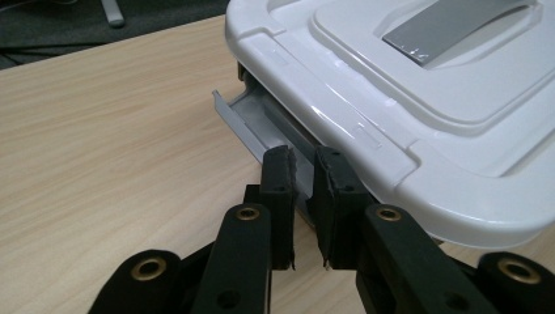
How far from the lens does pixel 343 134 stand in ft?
0.327

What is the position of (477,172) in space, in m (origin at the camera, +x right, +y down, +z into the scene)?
(0.069, 0.005, 0.097)

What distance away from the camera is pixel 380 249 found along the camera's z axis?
6.3cm

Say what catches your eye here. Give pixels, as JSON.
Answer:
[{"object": "grey latch", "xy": [245, 114]}]

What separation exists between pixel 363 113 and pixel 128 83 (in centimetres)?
26.9

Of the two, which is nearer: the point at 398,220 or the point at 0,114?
the point at 398,220

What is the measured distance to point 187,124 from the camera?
0.268 m

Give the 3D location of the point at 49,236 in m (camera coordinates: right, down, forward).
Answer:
(-0.161, 0.056, 0.199)

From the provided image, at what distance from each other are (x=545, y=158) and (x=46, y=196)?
0.294 meters

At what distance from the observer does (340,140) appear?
3.94 inches

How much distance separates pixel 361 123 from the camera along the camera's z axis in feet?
0.341

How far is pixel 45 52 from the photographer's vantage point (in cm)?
123.7

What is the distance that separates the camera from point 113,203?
0.217 meters

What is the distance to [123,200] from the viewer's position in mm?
219

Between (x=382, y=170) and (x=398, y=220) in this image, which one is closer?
(x=398, y=220)

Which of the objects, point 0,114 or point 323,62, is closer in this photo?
point 323,62

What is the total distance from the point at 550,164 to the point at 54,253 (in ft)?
0.886

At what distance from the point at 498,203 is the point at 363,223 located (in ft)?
0.152
